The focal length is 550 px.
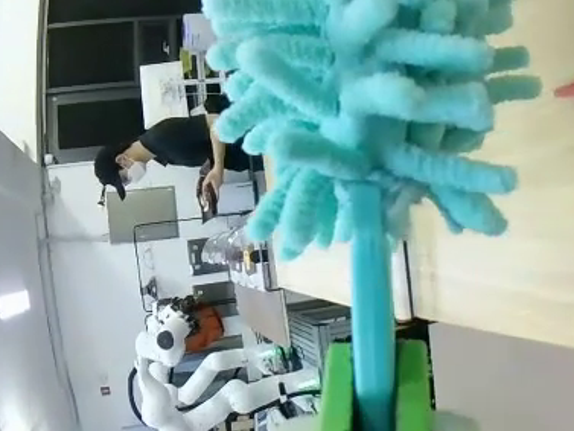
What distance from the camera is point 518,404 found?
0.786 m

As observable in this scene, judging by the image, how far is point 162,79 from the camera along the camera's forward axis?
16.304 ft

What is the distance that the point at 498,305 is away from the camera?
28.2 cm

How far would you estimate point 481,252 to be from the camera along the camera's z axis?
0.294 meters

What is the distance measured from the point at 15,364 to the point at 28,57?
3486 mm

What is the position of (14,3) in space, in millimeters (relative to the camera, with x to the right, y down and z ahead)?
(-3236, -2424, 5569)

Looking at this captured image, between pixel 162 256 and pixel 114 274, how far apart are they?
1.975 feet

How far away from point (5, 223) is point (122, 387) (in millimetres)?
2685

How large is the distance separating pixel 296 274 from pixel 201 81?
458.9 cm

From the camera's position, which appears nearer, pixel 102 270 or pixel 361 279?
pixel 361 279

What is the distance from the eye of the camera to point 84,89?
6157 millimetres

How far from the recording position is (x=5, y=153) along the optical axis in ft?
14.839

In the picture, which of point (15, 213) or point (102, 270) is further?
point (102, 270)

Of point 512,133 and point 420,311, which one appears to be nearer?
point 512,133

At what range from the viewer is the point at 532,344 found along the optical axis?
745mm

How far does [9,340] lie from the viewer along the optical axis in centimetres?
409.5

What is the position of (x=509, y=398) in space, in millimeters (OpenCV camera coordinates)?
(356, 300, 812)

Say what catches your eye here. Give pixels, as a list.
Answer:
- fluffy duster (343, 49)
